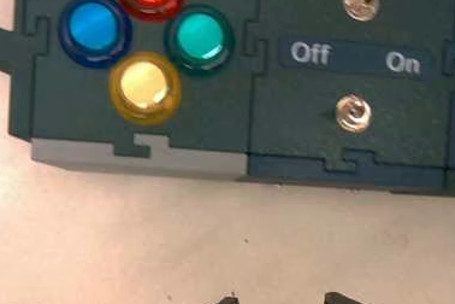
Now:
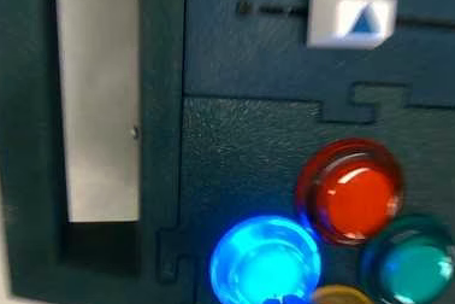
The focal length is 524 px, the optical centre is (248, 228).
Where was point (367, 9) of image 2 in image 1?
out of view
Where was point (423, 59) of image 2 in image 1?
out of view
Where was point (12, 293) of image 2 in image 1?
out of view
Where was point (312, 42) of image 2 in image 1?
out of view
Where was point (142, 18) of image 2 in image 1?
out of view
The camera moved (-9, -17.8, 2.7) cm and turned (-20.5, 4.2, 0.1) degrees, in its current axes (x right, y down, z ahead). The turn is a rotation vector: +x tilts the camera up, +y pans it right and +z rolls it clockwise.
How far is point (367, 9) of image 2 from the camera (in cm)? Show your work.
Match in image 1: out of view, so can't triangulate
Estimated depth ≈ 12.1 cm
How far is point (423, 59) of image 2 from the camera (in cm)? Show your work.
Match in image 1: out of view, so can't triangulate
Estimated depth ≈ 14.2 cm
